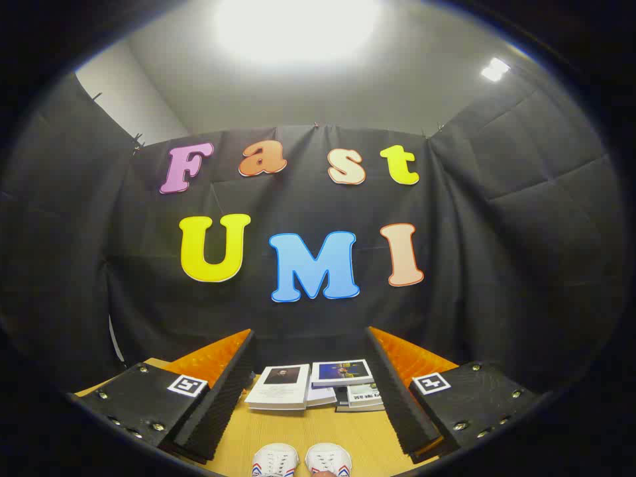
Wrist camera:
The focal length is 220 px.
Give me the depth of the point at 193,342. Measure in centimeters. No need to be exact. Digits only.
71
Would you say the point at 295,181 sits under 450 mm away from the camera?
no
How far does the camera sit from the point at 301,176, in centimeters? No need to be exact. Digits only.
97
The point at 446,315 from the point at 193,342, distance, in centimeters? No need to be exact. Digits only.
109
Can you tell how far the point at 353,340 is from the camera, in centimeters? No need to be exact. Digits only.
79
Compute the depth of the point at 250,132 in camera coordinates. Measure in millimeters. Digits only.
1050
